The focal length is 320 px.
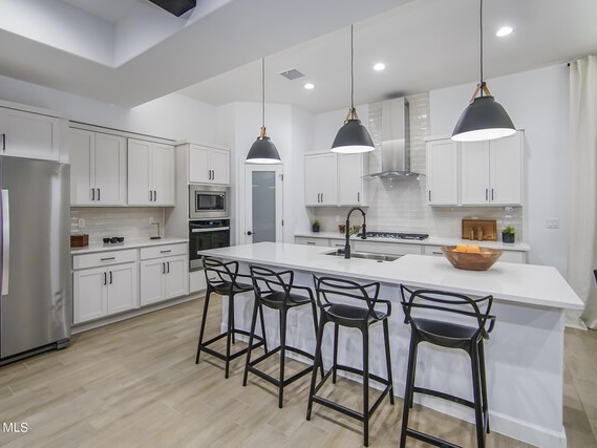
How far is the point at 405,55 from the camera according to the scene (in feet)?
11.9

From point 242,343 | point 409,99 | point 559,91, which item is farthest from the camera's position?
point 409,99

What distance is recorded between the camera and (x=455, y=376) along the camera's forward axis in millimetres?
2101

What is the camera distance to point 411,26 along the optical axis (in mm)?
3058

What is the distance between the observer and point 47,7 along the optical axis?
8.24 feet

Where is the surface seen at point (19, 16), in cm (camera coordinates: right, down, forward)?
(-211, -157, 237)

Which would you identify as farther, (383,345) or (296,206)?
(296,206)

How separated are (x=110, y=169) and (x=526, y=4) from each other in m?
4.66

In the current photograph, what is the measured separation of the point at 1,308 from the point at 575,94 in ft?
20.7

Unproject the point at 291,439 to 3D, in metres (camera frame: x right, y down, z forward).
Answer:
(-0.05, 1.31, 1.94)

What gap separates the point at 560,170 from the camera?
13.1 feet

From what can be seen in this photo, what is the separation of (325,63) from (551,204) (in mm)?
3277

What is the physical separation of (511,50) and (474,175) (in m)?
1.42

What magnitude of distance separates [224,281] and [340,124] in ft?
12.7

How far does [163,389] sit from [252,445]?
38.6 inches

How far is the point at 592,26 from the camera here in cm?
307

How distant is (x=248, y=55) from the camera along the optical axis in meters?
2.80

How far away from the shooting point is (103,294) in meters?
3.68

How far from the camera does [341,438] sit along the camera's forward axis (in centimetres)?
196

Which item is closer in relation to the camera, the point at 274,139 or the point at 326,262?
the point at 326,262

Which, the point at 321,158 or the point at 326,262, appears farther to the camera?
the point at 321,158

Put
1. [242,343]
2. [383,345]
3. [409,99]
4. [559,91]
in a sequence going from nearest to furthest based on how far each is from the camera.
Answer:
[383,345] → [242,343] → [559,91] → [409,99]

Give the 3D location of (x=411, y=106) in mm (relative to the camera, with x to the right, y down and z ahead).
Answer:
(1734, -1803, 4948)
